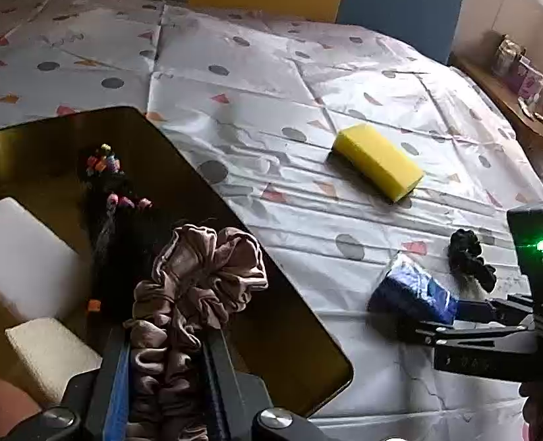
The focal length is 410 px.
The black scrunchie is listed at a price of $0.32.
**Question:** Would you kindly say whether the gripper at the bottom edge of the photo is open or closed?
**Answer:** The gripper is open, with its jaws apart.

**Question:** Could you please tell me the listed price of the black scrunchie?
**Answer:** The black scrunchie is listed at $0.32.

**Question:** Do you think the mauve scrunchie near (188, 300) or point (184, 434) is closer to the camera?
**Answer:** point (184, 434)

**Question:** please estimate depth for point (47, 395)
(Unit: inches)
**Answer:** ~6.2 inches

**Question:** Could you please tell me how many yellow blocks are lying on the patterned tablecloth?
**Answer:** One yellow block.

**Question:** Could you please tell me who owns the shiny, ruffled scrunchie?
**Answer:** I'm sorry, but I can't tell who owns the scrunchie from the photo.

